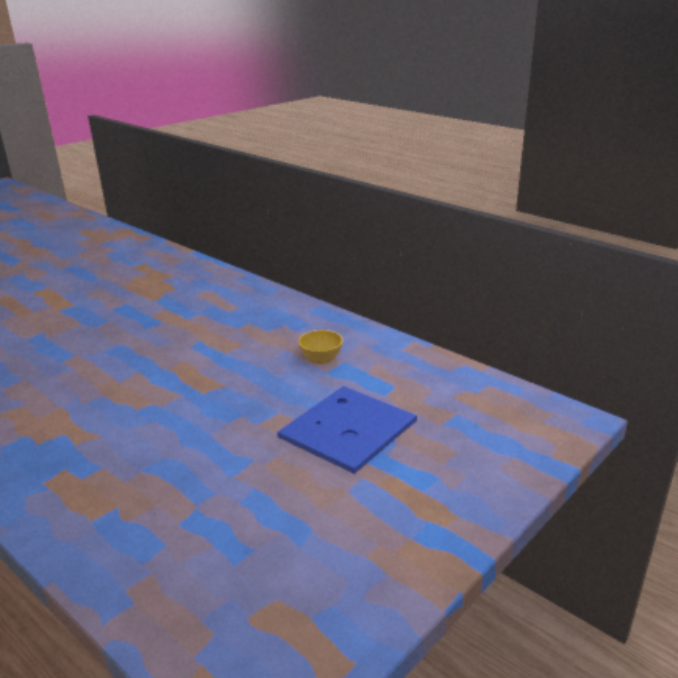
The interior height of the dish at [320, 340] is 2.5 centimetres.
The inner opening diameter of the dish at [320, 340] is 6.0 centimetres.
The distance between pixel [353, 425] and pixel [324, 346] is 21.3 centimetres.
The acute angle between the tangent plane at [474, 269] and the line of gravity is 0 degrees.
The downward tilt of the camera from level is 29 degrees.
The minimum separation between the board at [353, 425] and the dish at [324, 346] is 6.9 centimetres.
